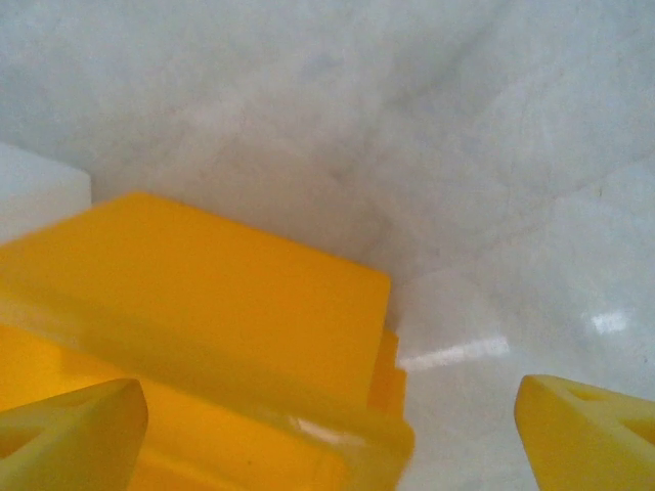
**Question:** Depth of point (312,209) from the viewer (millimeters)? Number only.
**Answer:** 140

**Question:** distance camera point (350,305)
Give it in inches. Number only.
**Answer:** 4.5

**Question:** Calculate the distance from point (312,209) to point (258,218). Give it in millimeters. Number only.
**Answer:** 21

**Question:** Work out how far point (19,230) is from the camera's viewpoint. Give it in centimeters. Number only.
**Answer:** 17.2

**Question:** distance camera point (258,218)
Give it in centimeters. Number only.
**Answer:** 14.6

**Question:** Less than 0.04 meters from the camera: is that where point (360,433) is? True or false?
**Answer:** False.

